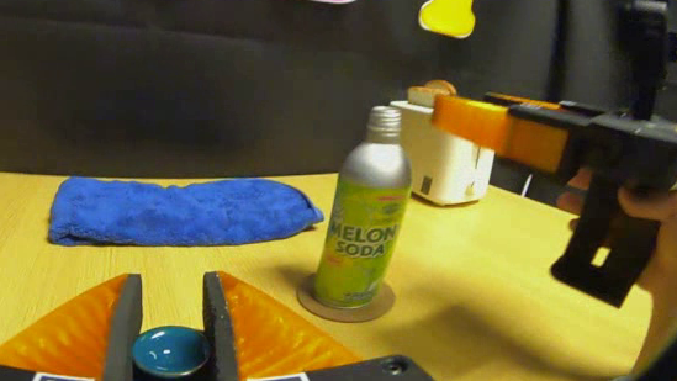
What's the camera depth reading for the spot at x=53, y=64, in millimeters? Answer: 395 millimetres.
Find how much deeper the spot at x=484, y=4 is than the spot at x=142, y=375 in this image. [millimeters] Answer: 622 millimetres.
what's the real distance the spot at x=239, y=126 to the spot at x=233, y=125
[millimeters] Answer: 11 millimetres.
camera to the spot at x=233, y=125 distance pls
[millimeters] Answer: 589 millimetres.
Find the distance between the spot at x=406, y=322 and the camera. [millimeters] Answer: 354 millimetres.
